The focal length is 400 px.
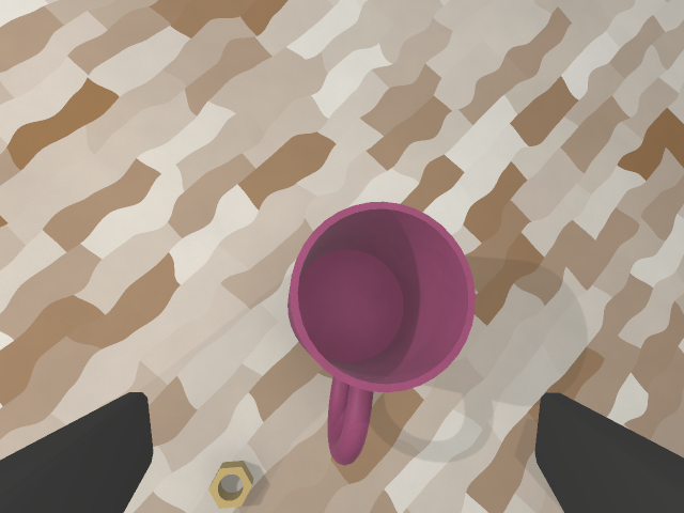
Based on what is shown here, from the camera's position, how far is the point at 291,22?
268mm

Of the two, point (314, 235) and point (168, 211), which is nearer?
point (314, 235)

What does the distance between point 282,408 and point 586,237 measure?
23.0cm

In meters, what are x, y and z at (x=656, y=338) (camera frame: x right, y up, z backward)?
(0.213, -0.055, -0.267)

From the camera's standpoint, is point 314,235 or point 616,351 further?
point 616,351

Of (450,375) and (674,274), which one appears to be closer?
(450,375)

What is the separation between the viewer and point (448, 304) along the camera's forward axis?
0.576ft

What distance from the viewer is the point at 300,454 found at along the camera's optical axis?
223 millimetres

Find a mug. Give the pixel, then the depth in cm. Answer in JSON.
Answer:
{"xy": [378, 309], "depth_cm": 23.9}

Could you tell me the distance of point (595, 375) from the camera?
0.257 m

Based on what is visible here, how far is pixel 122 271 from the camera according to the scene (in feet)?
0.741

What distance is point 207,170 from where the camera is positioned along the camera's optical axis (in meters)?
0.243

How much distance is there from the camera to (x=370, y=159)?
0.852 feet

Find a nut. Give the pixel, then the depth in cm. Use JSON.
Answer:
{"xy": [224, 496], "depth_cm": 20.8}

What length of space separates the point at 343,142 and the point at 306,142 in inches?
0.96

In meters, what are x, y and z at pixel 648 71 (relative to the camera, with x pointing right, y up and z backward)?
(0.236, 0.143, -0.305)

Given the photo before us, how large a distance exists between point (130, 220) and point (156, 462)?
0.135m

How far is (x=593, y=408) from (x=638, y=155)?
185mm

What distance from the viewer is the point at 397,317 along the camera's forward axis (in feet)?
0.788
